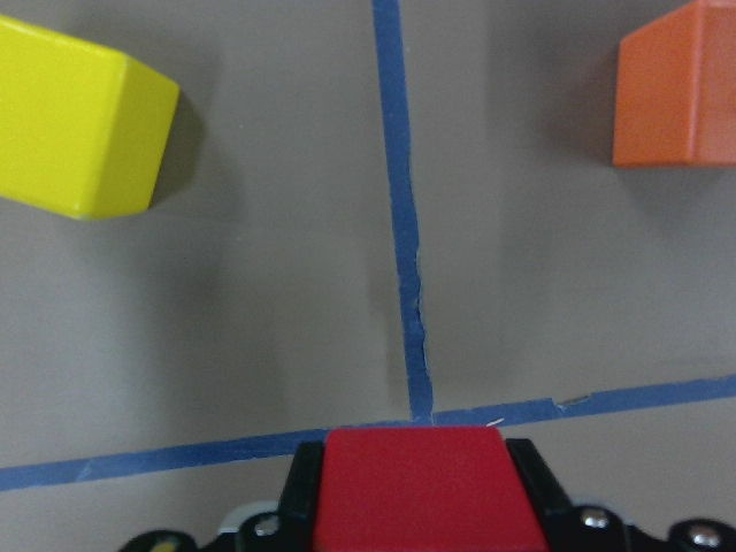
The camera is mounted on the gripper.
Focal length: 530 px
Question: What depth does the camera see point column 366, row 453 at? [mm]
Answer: 132 millimetres

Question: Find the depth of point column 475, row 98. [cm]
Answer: 20.2 centimetres

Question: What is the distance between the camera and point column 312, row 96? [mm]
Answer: 199 millimetres

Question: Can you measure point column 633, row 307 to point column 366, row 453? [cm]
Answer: 14.2 centimetres

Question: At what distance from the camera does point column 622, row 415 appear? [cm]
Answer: 22.6 centimetres

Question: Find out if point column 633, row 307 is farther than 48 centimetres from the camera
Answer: no

